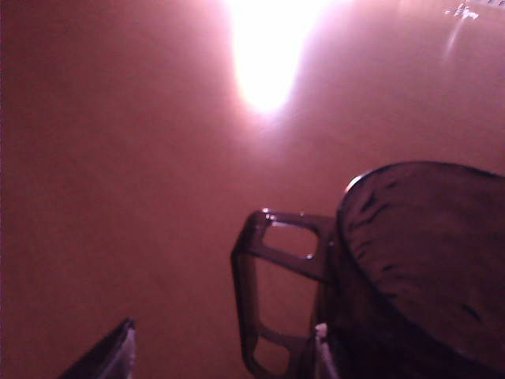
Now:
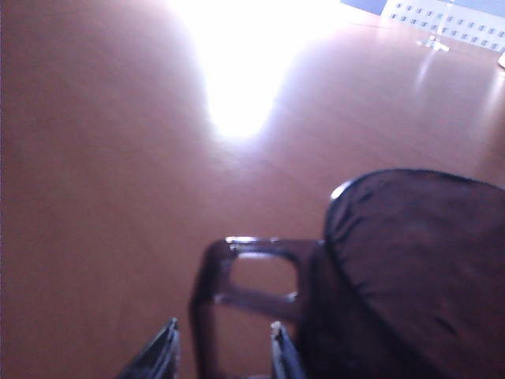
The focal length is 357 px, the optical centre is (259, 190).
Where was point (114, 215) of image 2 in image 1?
[230, 196]
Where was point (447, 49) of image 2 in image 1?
[476, 16]
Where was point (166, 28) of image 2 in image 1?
[206, 16]
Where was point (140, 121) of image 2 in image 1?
[218, 111]
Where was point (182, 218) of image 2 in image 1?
[286, 196]
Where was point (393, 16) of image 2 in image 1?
out of view
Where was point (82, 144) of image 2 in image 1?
[178, 136]
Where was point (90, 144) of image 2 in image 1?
[185, 136]
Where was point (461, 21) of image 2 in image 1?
out of view
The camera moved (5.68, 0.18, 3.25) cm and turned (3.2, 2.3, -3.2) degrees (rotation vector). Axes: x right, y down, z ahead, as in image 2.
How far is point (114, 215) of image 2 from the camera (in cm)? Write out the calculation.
In image 1: (230, 196)
Lens distortion: small
Corrected for the turn = (230, 196) rotated by (-3.2, -2.3, 3.2) degrees = (215, 214)
Disparity in x = 215 - 114 = 101 px
Pixels from centre = 215 - 259 = -44 px
Depth = (focal length * move right - pixels from centre * move ahead) / disparity = (357 * 5.68 - (-44) * 3.25) / 101 = (2027.76 - (-143)) / 101 = 2170.76 / 101 = 21.5 cm
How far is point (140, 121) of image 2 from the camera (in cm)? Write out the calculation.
In image 1: (218, 111)
Lens distortion: small
Corrected for the turn = (218, 111) rotated by (-3.2, -2.3, 3.2) degrees = (208, 129)
Disparity in x = 208 - 140 = 68 px
Pixels from centre = 208 - 259 = -51 px
Depth = (focal length * move right - pixels from centre * move ahead) / disparity = (357 * 5.68 - (-51) * 3.25) / 68 = (2027.76 - (-165.75)) / 68 = 2193.51 / 68 = 32.3 cm
